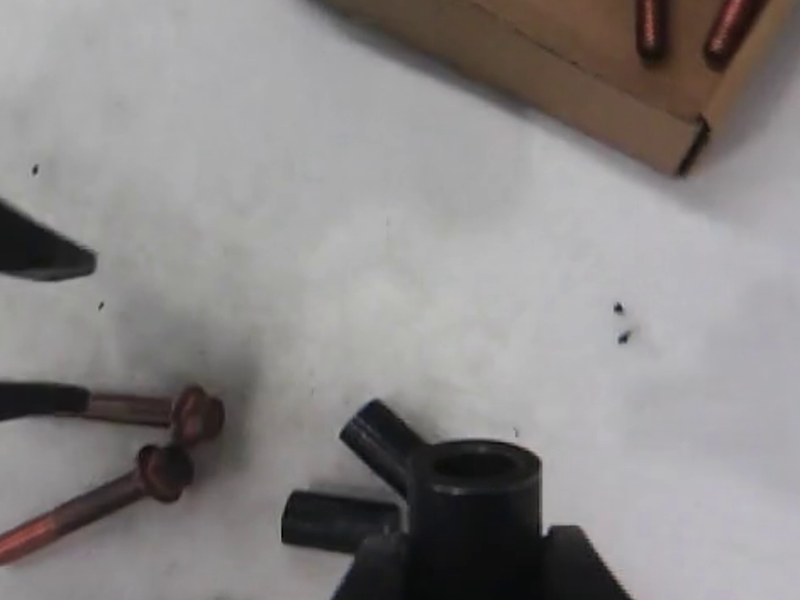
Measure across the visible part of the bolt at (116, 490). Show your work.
Real size: about 6.6 cm
Endpoints: (5, 532), (191, 463)
Size in pixels = sqrt((191 - 5)^2 + (532 - 463)^2) = 198 px
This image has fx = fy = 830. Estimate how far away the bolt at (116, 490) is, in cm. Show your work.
Distance = focal length * real size / size in pixels = 830 * 6.6 / 198 = 27.7 cm
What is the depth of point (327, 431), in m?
0.277
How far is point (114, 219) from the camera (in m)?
0.289
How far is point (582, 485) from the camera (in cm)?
26.9
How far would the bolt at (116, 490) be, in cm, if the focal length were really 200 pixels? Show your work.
Distance = focal length * real size / size in pixels = 200 * 6.6 / 198 = 6.7 cm
